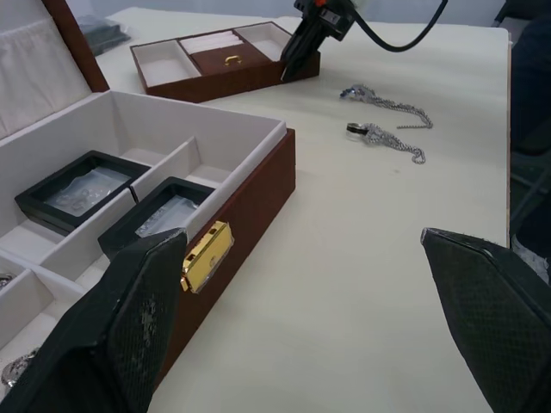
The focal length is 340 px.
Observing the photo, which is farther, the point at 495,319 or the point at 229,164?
the point at 229,164

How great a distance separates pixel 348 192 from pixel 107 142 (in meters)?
0.200

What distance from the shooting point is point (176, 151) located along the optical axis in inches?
9.88

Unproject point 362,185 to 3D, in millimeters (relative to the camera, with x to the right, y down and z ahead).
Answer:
(66, -15, 259)

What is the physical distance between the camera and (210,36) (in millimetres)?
483

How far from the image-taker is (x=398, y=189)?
25.3 centimetres

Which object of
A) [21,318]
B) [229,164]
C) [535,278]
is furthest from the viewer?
[229,164]

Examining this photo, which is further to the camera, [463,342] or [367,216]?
[367,216]

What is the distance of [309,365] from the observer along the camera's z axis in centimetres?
15.9

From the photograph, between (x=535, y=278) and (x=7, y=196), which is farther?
(x=7, y=196)

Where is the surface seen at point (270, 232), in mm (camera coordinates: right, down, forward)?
(-4, 18, 227)

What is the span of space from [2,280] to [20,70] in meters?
0.154

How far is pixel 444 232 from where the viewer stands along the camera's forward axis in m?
0.089

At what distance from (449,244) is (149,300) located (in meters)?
0.072

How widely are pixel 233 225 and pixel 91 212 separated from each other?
0.327 ft

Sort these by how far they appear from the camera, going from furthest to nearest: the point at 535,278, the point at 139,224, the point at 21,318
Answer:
1. the point at 139,224
2. the point at 21,318
3. the point at 535,278

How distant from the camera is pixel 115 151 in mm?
286

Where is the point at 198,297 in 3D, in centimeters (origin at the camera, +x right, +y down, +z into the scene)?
(-3.9, 4.5, 16.6)

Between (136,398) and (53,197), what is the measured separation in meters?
0.221

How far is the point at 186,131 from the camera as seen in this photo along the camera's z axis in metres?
0.263

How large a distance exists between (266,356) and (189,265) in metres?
0.059

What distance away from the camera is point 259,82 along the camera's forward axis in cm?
40.4

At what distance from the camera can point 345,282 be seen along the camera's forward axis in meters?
0.193
